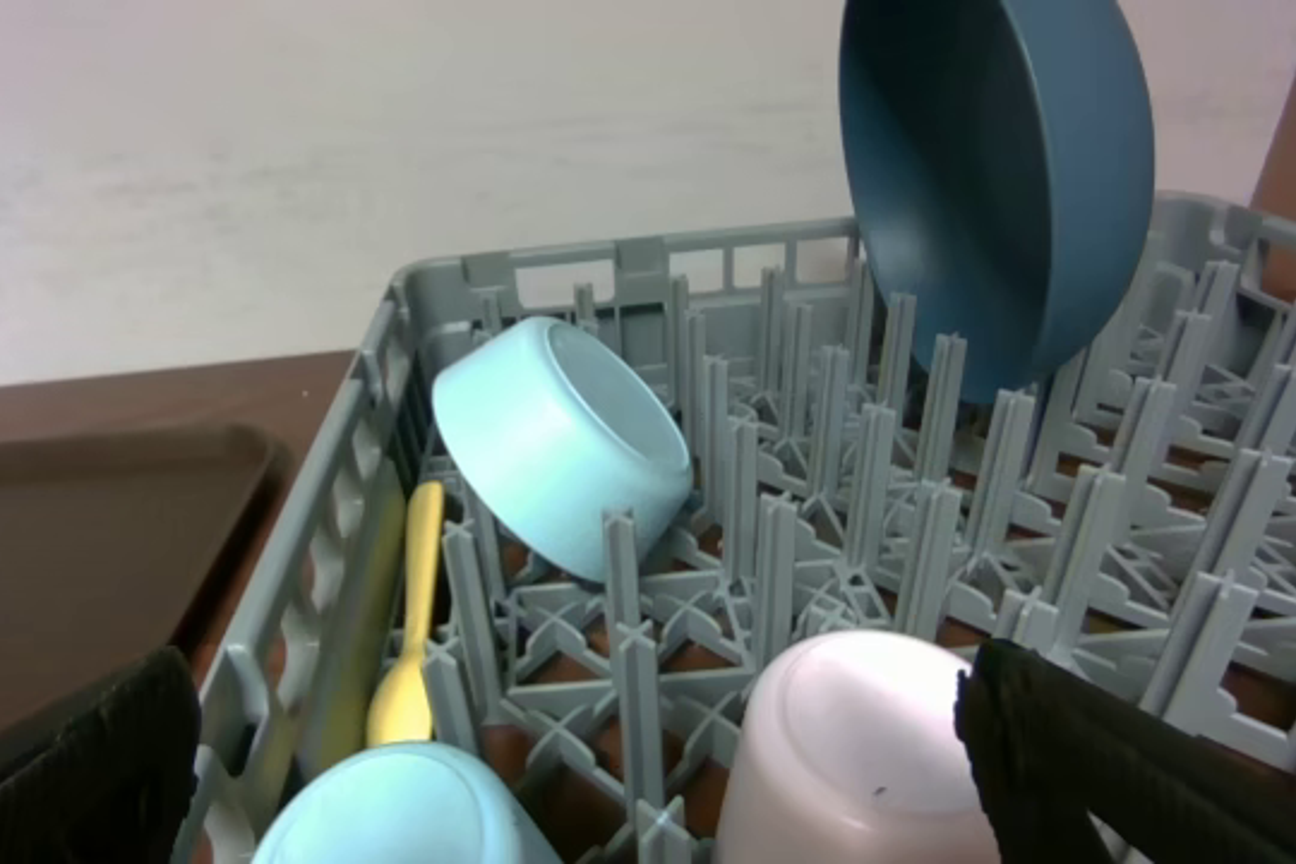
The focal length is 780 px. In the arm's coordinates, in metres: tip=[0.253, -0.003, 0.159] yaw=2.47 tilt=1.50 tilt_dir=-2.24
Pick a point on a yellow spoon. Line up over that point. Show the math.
Yellow spoon: at (397, 709)
Spot straight below the gripper: below the picture
Error right in the picture ≈ -0.076 m
Error up in the picture ≈ 0.130 m
Picture right, in the arm's axes = (cos(yaw), sin(yaw)) = (cos(2.47), sin(2.47)) = (-0.783, 0.622)
Picture up, in the arm's axes = (-sin(yaw), cos(yaw)) = (-0.622, -0.783)
Move = error right · picture right + error up · picture up = -0.076 · (-0.783, 0.622) + 0.130 · (-0.622, -0.783) = (-0.021, -0.149) m
New position = tip + move = (0.253, -0.003) + (-0.021, -0.149) = (0.232, -0.152) m
Distance to move = √((-0.021)² + (-0.149)²) = 0.150 m
Lined up before the move (within 0.02 m)? 0.150 ≥ 0.02, so no
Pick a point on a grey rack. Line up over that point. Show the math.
Grey rack: at (1095, 519)
Spot straight below the gripper: below the picture
Error right in the picture ≈ 0.166 m
Error up in the picture ≈ 0.145 m
Picture right, in the arm's axes = (cos(yaw), sin(yaw)) = (cos(2.47), sin(2.47)) = (-0.783, 0.622)
Picture up, in the arm's axes = (-sin(yaw), cos(yaw)) = (-0.622, -0.783)
Move = error right · picture right + error up · picture up = 0.166 · (-0.783, 0.622) + 0.145 · (-0.622, -0.783) = (-0.220, -0.010) m
New position = tip + move = (0.253, -0.003) + (-0.220, -0.010) = (0.033, -0.013) m
Distance to move = √((-0.220)² + (-0.010)²) = 0.220 m
Lined up before the move (within 0.02 m)? 0.220 ≥ 0.02, so no
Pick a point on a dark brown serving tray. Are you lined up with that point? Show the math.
Dark brown serving tray: at (13, 562)
Spot straight below the gripper: below the picture
Error right in the picture ≈ -0.316 m
Error up in the picture ≈ 0.261 m
Picture right, in the arm's axes = (cos(yaw), sin(yaw)) = (cos(2.47), sin(2.47)) = (-0.783, 0.622)
Picture up, in the arm's axes = (-sin(yaw), cos(yaw)) = (-0.622, -0.783)
Move = error right · picture right + error up · picture up = -0.316 · (-0.783, 0.622) + 0.261 · (-0.622, -0.783) = (0.085, -0.401) m
New position = tip + move = (0.253, -0.003) + (0.085, -0.401) = (0.338, -0.404) m
Distance to move = √(0.085² + (-0.401)²) = 0.410 m
Lined up (within 0.02 m)? 0.410 ≥ 0.02, so no
